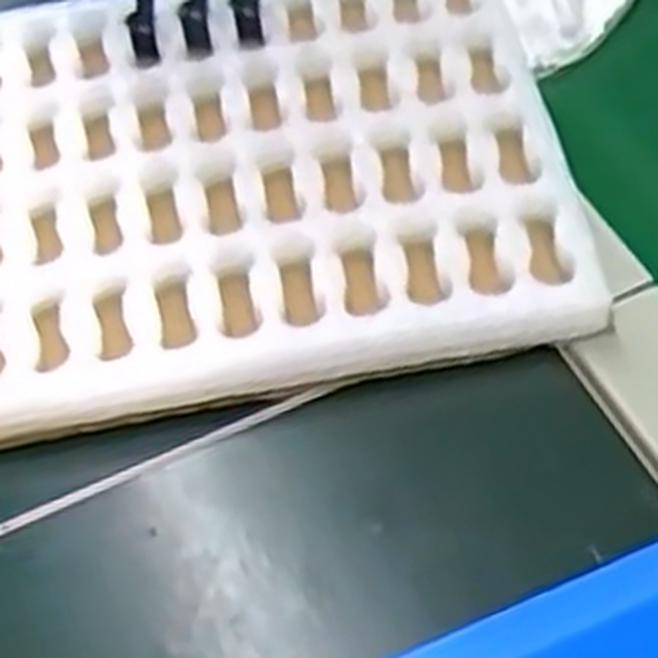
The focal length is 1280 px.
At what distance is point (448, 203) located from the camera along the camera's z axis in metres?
0.43

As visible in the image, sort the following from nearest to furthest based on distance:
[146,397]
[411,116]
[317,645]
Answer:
[317,645] → [146,397] → [411,116]

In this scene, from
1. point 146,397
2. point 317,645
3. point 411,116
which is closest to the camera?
point 317,645

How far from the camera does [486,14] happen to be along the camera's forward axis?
48.1 centimetres

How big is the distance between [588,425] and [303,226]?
0.11 metres

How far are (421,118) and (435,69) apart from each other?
4.3 centimetres

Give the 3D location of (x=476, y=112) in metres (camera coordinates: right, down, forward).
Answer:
(0.052, -0.076, 0.454)

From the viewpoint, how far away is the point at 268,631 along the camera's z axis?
14.33 inches

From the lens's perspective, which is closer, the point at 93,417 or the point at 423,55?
the point at 93,417

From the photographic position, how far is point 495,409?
0.42 m

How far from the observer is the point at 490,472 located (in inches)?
15.79

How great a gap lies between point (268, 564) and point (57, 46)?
0.736 ft

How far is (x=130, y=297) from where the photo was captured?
412 mm

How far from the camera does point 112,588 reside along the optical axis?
376 mm

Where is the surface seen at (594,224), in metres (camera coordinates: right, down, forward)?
(0.089, -0.035, 0.432)

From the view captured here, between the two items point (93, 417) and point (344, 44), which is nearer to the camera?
point (93, 417)

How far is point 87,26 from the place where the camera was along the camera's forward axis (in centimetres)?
50.7

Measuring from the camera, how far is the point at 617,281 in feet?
1.40

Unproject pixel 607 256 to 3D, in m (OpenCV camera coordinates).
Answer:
(0.093, -0.024, 0.428)

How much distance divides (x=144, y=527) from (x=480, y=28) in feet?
0.74

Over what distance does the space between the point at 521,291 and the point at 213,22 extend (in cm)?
17.9

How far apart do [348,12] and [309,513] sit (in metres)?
0.23

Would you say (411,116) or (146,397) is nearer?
(146,397)
